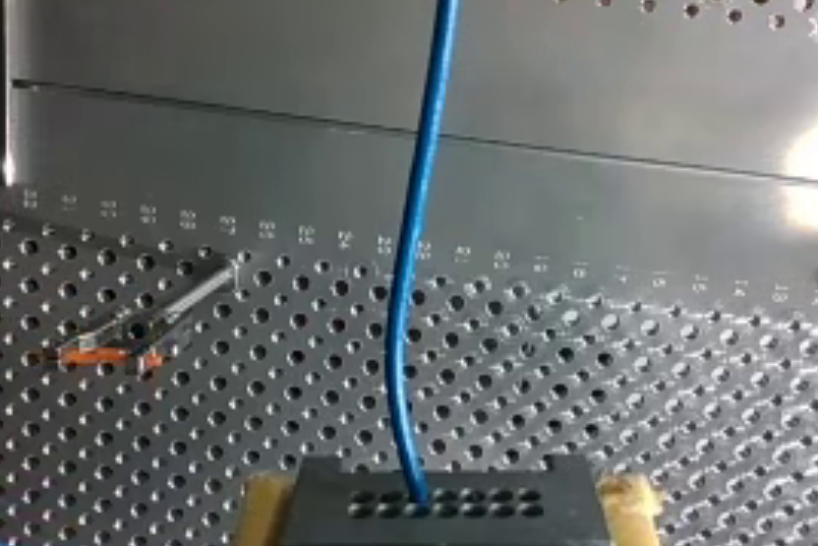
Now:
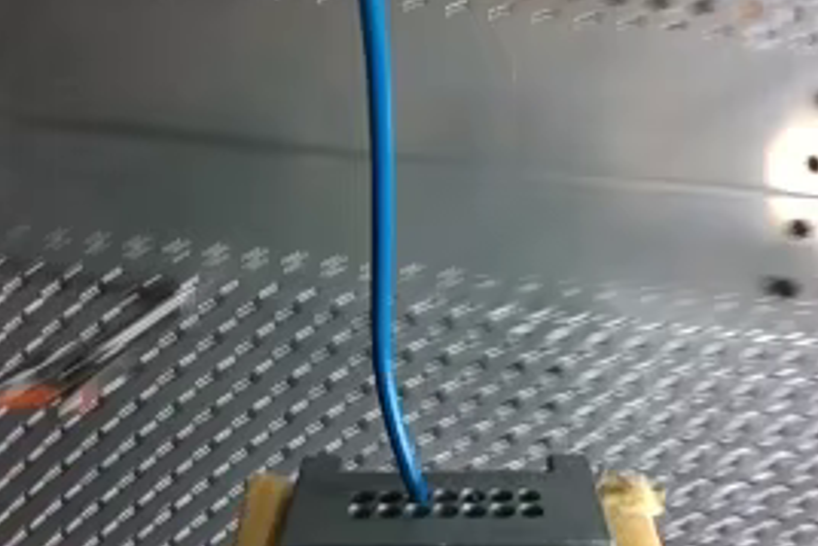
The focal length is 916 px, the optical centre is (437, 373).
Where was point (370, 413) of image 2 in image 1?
[416, 394]
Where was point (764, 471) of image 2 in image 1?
[813, 466]
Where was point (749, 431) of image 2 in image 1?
[800, 425]
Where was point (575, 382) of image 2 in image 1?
[625, 370]
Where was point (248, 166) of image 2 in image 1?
[306, 140]
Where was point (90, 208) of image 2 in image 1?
[146, 177]
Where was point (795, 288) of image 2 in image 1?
out of view
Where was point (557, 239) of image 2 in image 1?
[613, 224]
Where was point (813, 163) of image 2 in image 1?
out of view
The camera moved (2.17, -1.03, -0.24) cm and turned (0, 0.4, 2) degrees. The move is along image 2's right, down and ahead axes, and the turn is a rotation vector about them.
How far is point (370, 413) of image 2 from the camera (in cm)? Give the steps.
In image 1: (416, 394)
Lens distortion: small
Corrected for the turn = (416, 394) rotated by (0, -0.4, -2) degrees = (410, 395)
Shift in x = 410 - 370 = 40 px
Pixels from centre = 410 - 437 = -27 px
Depth = (focal length · move right - pixels from centre · move ahead) / shift = (916 · 2.17 - (-27) · (-0.24)) / 40 = (1987.72 - 6.48) / 40 = 1981.24 / 40 = 49.5 cm
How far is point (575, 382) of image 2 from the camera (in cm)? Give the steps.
In image 1: (625, 370)
Lens distortion: small
Corrected for the turn = (625, 370) rotated by (0, -0.4, -2) degrees = (618, 364)
Shift in x = 618 - 575 = 43 px
Pixels from centre = 618 - 437 = 181 px
Depth = (focal length · move right - pixels from centre · move ahead) / shift = (916 · 2.17 - 181 · (-0.24)) / 43 = (1987.72 - (-43.44)) / 43 = 2031.16 / 43 = 47.2 cm
